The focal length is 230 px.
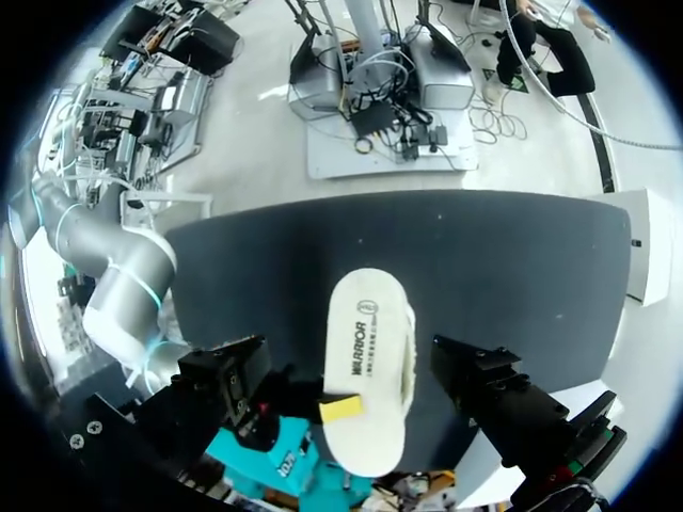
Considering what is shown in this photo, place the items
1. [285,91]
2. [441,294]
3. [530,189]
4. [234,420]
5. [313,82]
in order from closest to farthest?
1. [234,420]
2. [441,294]
3. [313,82]
4. [530,189]
5. [285,91]

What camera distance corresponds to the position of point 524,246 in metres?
0.274

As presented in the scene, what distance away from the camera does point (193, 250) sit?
0.448m

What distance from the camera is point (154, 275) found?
205 mm

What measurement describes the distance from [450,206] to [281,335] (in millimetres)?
375

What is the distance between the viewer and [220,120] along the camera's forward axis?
4.018 feet

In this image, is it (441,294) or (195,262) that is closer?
(441,294)

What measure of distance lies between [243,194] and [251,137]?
0.385 metres

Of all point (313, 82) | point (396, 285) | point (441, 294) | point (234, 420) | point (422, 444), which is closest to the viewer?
point (234, 420)

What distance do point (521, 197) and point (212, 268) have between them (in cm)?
60.4

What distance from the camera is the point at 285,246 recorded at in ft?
1.236

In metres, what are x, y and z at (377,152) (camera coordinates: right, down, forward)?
(0.133, -0.500, 0.934)

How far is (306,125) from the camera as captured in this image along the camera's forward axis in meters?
0.995

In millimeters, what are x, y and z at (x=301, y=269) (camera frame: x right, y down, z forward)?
(-78, 12, 375)

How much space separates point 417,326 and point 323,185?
0.945m

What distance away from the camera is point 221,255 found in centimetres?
42.2

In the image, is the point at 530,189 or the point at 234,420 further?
the point at 530,189

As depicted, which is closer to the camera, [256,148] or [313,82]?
[313,82]

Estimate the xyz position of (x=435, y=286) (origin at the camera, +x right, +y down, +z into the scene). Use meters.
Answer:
(0.133, 0.037, 0.322)

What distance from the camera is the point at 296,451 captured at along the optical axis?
1.186ft

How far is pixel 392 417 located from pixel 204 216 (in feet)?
5.244

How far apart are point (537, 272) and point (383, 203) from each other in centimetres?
28.1

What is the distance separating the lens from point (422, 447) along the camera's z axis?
37.5 centimetres
